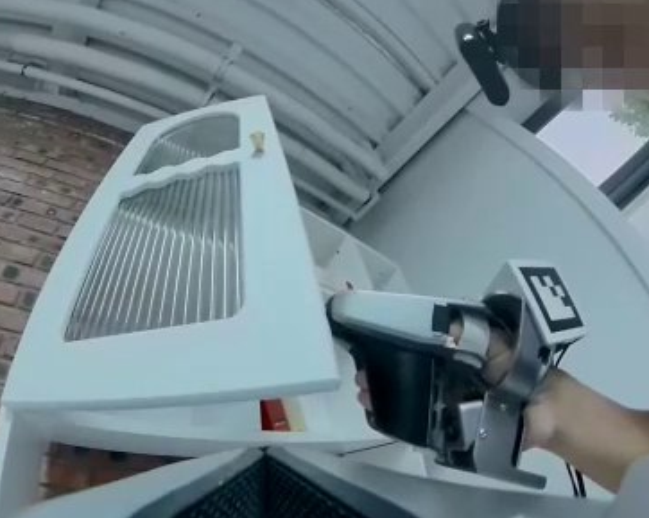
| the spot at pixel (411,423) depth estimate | 0.18 meters |
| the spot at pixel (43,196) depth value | 0.56 meters |
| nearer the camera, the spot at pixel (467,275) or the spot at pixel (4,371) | the spot at pixel (4,371) |
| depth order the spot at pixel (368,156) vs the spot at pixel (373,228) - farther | the spot at pixel (373,228) |
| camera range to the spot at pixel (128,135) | 1.03 meters |
